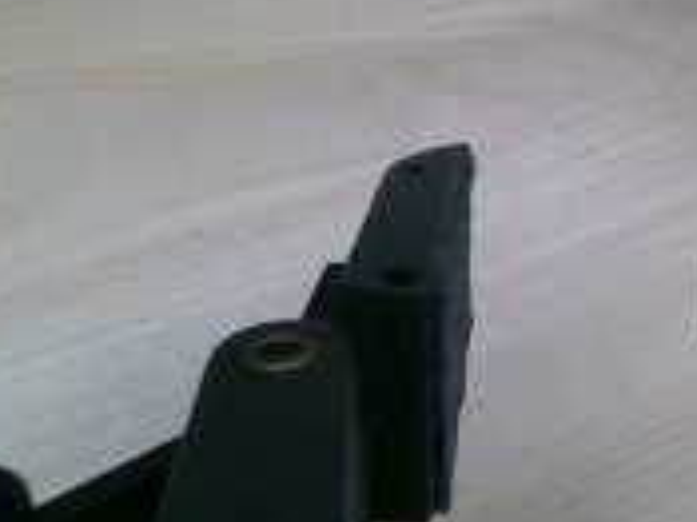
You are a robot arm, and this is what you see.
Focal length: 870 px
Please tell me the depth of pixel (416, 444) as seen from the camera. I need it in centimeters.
8.5 cm
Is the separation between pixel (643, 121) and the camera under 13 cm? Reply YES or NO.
NO
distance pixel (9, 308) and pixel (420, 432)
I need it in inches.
3.6 in
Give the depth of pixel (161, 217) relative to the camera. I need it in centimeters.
16.3 cm
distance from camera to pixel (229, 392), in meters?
0.073 m
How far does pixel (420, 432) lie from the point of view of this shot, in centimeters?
8.5 cm
